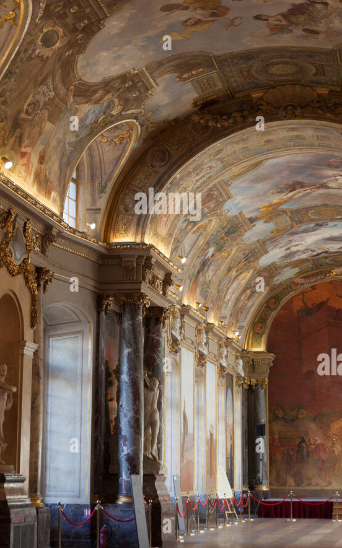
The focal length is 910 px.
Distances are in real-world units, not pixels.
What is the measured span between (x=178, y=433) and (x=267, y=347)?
15.1 m

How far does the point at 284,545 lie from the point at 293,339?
69.8ft

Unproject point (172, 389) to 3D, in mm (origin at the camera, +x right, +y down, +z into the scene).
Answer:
(47, 3535, 28232)

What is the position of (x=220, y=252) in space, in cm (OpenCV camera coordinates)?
(180, -76, 3291)

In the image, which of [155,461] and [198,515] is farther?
[198,515]

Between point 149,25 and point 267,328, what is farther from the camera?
point 267,328

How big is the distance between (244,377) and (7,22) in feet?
90.1

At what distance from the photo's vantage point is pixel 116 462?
21794mm

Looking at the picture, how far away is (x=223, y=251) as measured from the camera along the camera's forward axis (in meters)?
33.0

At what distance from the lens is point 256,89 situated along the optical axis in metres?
22.9

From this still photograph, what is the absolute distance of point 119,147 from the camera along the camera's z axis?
899 inches

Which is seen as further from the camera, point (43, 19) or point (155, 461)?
point (155, 461)

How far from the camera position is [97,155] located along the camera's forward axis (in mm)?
22837

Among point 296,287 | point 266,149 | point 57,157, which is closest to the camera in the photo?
point 57,157

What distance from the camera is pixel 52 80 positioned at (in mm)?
18645

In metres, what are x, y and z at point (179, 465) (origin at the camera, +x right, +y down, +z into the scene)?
(0.28, 5.97, 28.81)

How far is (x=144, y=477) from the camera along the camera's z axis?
2285cm

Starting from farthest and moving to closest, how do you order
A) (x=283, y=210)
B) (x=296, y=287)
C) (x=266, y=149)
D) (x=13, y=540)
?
(x=296, y=287), (x=283, y=210), (x=266, y=149), (x=13, y=540)

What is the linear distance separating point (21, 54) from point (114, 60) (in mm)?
2794

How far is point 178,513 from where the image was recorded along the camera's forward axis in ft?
78.4

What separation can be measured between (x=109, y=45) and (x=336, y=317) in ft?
85.0

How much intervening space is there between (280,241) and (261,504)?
1116 centimetres

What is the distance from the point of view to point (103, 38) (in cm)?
1850
